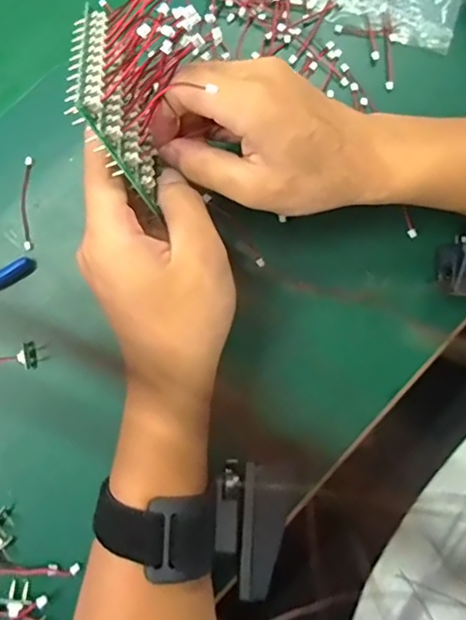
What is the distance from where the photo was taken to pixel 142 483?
271mm

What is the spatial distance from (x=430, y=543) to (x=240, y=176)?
1.155 feet

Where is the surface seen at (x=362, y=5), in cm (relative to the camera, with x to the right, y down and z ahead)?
(8.5, -20.0, 33.4)

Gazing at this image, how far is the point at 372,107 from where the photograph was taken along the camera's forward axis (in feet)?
1.093

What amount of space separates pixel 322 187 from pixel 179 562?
18.3 cm

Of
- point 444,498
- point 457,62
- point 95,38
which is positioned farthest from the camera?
point 444,498

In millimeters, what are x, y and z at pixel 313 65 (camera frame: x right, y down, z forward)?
(52, -158, 334)

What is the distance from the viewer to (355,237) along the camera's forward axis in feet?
1.105

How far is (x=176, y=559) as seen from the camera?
265mm

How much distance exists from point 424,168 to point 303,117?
0.226 ft

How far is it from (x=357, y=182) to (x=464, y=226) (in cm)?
9.1

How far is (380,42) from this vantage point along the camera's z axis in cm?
33.5

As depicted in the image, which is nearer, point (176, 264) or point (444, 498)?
point (176, 264)

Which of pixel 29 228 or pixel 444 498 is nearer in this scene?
pixel 29 228

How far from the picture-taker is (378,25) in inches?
13.16

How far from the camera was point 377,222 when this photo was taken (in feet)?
1.100

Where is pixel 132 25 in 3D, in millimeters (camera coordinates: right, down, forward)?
(-46, -129, 233)

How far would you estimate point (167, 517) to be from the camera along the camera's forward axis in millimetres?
264

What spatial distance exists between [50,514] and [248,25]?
320mm

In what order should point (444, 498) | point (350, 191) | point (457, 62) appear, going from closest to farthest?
point (350, 191) → point (457, 62) → point (444, 498)

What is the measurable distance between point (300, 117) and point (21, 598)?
293 mm

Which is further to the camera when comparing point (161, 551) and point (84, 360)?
point (84, 360)

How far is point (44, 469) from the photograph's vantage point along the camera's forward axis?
1.113 feet
